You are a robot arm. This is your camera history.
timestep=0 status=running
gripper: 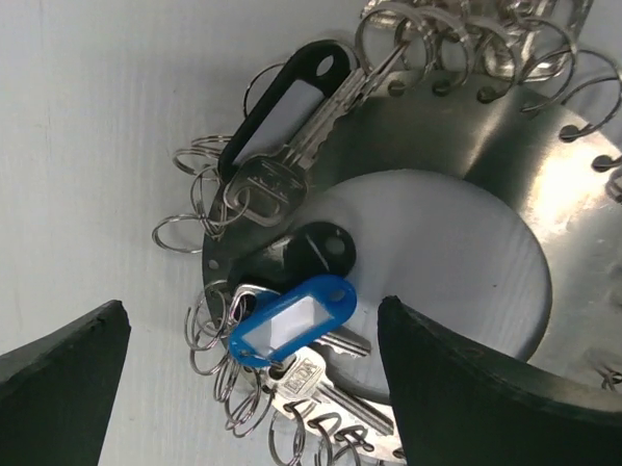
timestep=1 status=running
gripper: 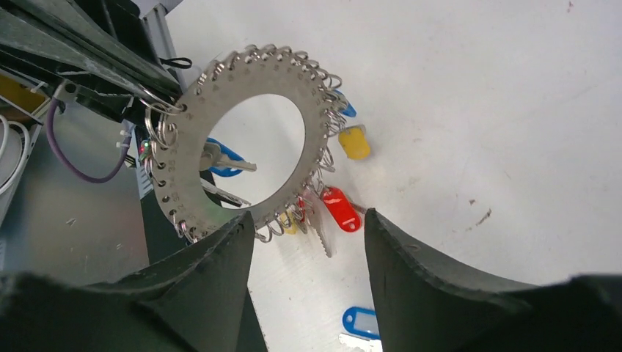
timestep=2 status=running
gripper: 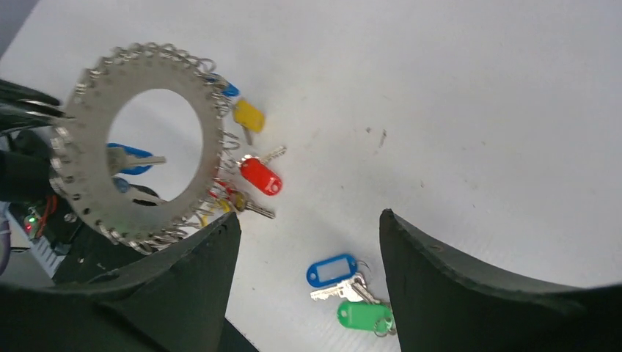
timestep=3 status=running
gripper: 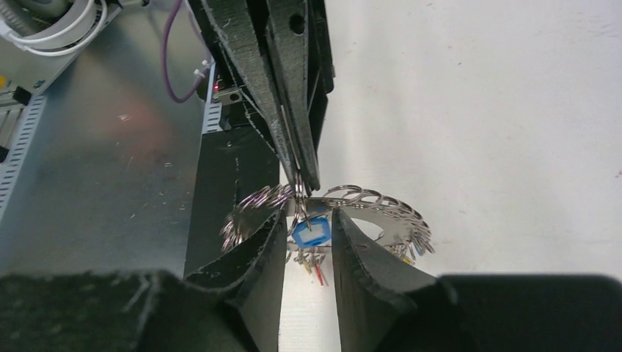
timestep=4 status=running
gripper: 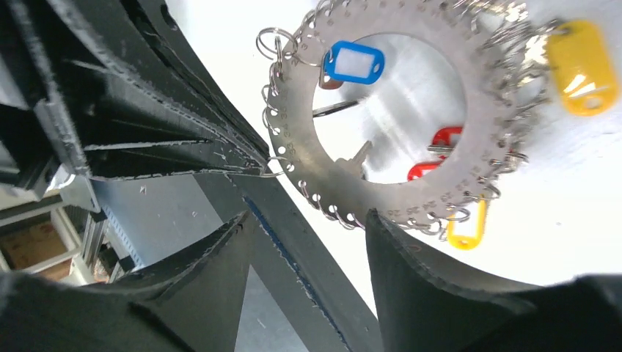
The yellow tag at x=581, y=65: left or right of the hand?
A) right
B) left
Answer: A
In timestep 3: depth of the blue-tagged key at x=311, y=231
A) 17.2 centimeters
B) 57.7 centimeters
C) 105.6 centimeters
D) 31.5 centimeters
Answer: A
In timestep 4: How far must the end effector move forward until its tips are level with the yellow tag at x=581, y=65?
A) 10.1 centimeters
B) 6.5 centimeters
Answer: B
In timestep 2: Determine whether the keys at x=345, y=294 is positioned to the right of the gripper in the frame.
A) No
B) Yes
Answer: B
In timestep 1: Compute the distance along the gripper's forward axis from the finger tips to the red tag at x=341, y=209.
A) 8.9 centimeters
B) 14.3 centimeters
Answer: A
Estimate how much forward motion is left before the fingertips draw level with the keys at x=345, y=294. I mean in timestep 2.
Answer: 2.0 centimeters
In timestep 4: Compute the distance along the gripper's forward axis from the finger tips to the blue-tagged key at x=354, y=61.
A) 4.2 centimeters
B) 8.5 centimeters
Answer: B
